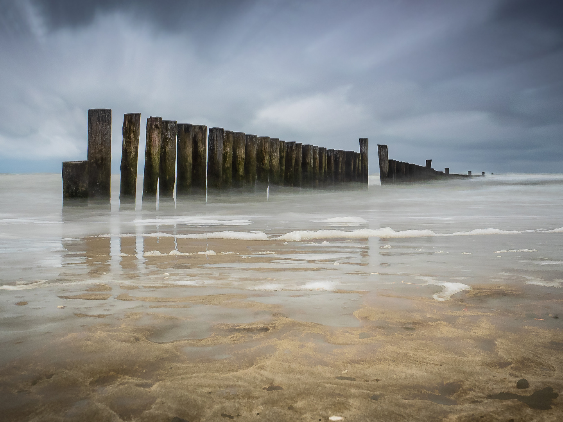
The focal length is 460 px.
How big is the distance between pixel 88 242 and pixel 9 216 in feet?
11.9

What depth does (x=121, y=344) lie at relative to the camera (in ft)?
4.24

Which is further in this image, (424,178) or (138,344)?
(424,178)

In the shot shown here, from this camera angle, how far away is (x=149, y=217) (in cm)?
623

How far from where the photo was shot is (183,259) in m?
2.74

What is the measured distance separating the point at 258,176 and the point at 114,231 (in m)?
6.82

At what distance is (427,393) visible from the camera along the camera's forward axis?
989mm

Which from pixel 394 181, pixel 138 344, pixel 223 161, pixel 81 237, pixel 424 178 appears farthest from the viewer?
pixel 424 178

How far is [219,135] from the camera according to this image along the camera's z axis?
9293 millimetres

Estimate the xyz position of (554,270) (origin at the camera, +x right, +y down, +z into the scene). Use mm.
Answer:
(1387, 304, 2304)

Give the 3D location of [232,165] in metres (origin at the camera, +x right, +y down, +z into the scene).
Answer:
(-1.05, -0.97, 9.81)

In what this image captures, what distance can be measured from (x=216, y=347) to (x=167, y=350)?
131 millimetres

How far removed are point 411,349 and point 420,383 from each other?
0.21 metres

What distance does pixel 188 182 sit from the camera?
8.72m

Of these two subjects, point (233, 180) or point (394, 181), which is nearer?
point (233, 180)

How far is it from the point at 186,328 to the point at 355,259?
1.49m

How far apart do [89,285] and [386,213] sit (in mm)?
5350

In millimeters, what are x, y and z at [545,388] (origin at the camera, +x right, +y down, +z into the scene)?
(577, 389, 993)

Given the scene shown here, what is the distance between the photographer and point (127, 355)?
3.98 feet

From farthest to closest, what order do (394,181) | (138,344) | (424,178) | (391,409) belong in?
(424,178), (394,181), (138,344), (391,409)

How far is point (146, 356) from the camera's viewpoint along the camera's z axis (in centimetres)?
120

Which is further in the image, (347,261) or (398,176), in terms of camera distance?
(398,176)

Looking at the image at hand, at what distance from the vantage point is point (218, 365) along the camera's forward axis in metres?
1.15
